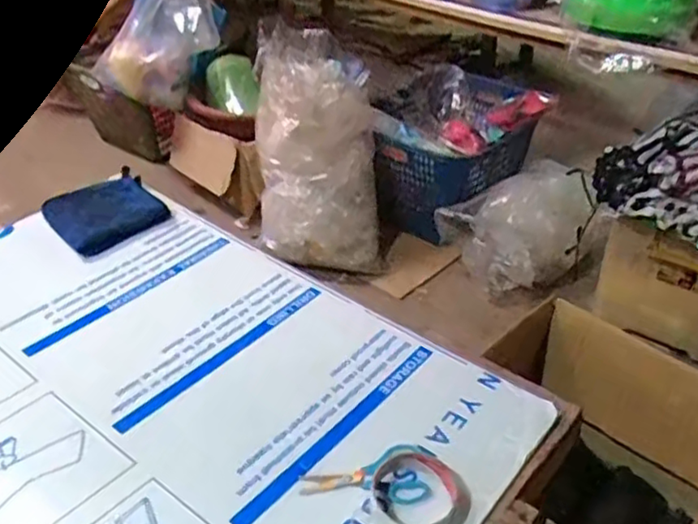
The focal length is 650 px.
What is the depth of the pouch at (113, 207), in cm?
99.0
